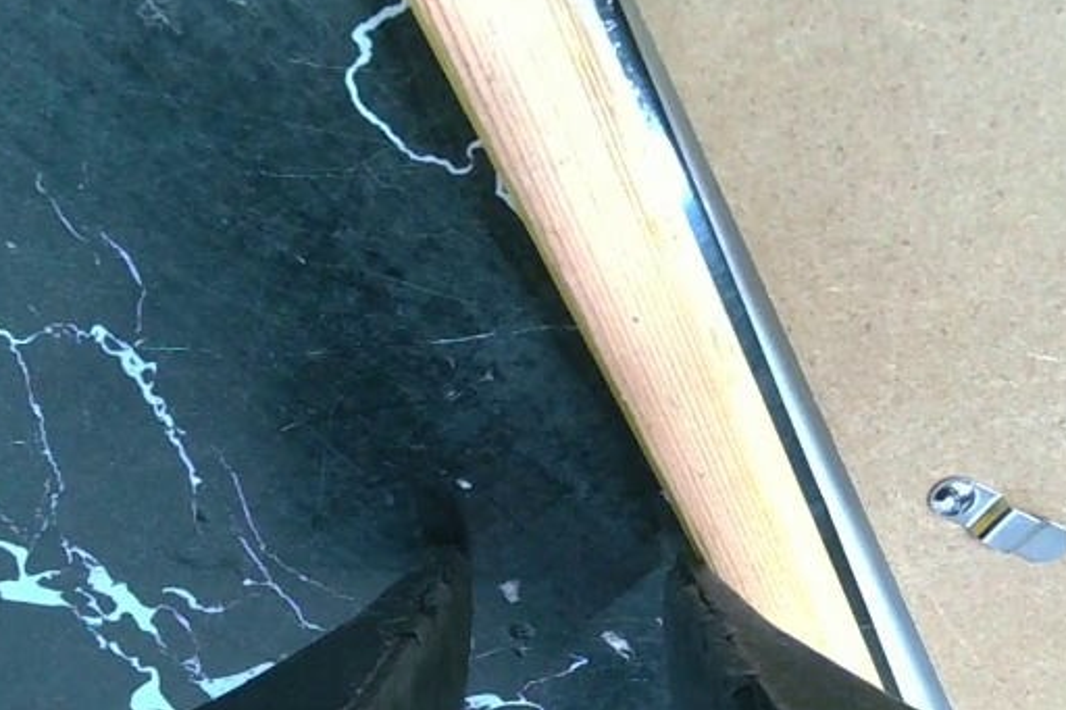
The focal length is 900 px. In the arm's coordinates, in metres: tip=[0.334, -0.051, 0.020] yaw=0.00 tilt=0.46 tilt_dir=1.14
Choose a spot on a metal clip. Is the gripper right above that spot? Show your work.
Metal clip: at (998, 521)
Spot straight below the gripper: (558, 551)
Error right in the picture ≈ 0.083 m
Error up in the picture ≈ -0.003 m
Picture right, in the arm's axes = (cos(yaw), sin(yaw)) = (cos(0.00), sin(0.00)) = (1.000, 0.000)
Picture up, in the arm's axes = (-sin(yaw), cos(yaw)) = (0.000, 1.000)
Move = error right × picture right + error up × picture up = 0.083 × (1.000, 0.000) + (-0.003) × (0.000, 1.000) = (0.083, -0.003) m
New position = tip + move = (0.334, -0.051) + (0.083, -0.003) = (0.417, -0.054) m
Distance to move = √(0.083² + (-0.003)²) = 0.083 m
Lined up (within 0.02 m)? 0.083 ≥ 0.02, so no
